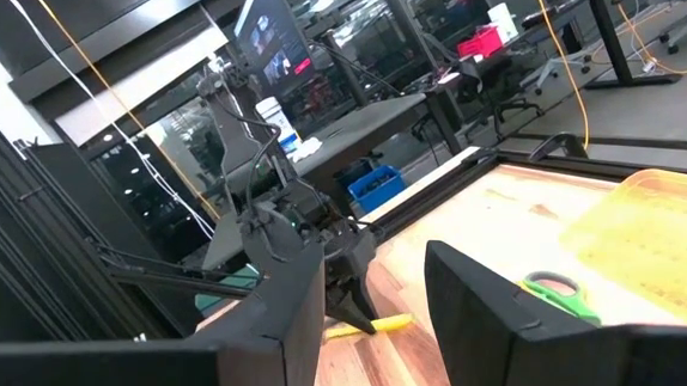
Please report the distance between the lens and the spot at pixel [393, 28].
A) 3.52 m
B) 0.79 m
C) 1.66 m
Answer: A
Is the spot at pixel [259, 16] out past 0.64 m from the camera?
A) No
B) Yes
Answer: B
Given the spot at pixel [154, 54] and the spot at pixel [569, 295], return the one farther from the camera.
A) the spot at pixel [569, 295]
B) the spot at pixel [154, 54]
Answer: B
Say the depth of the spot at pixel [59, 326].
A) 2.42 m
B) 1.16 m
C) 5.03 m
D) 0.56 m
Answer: A
